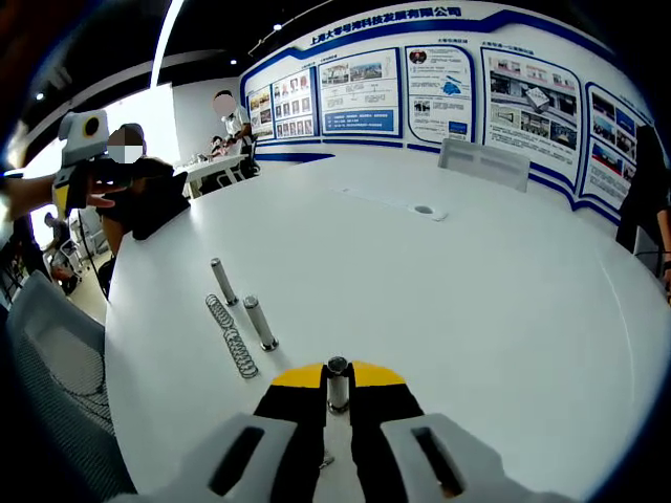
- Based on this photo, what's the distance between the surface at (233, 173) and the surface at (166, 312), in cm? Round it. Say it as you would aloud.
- Two hundred thirty centimetres.
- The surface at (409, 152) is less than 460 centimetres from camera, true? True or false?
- True.
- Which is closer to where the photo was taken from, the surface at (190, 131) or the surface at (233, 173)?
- The surface at (233, 173).
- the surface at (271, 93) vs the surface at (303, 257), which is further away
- The surface at (271, 93).
